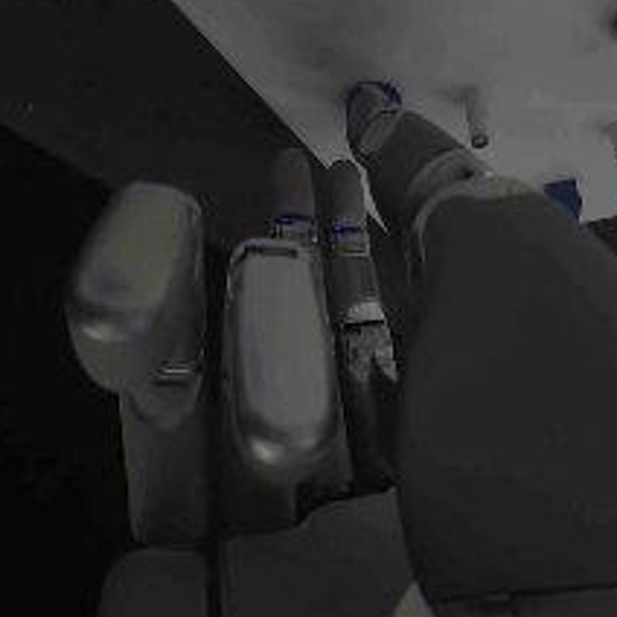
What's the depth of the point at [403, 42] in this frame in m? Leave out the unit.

0.114

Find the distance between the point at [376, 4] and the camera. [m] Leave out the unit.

0.103

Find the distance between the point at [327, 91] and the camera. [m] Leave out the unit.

0.138

